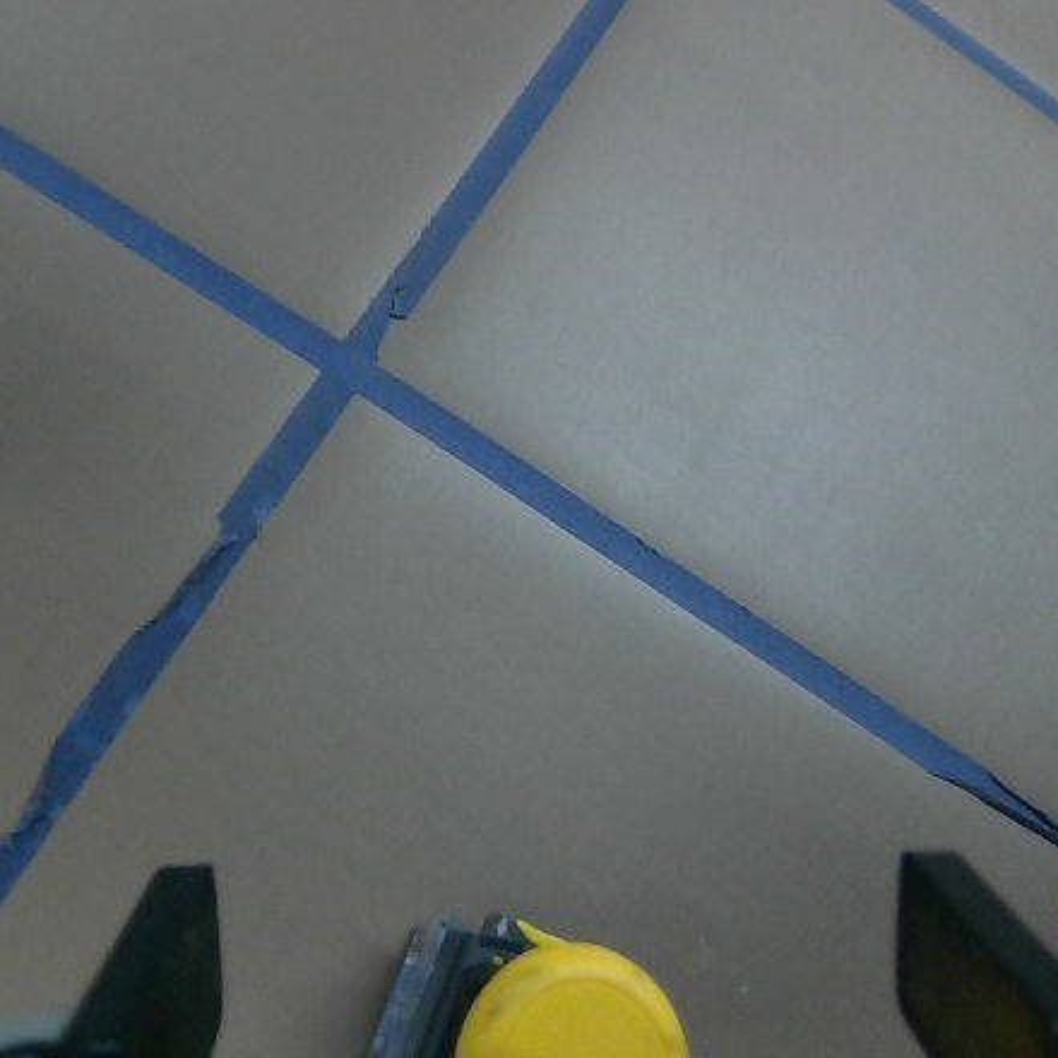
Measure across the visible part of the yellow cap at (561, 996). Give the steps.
Physical size ≈ 3.5 cm
Endpoints: (479, 996), (664, 996)
Size in pixels = 664 − 479 = 185 px
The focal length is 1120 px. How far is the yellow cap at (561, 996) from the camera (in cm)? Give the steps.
Distance = focal length × physical size / size in pixels = 1120 × 3.5 / 185 = 21.2 cm
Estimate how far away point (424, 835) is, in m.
0.256
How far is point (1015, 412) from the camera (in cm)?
35.4
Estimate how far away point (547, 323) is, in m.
0.307
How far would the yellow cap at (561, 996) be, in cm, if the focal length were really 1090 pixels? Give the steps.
Distance = focal length × physical size / size in pixels = 1090 × 3.5 / 185 = 20.6 cm
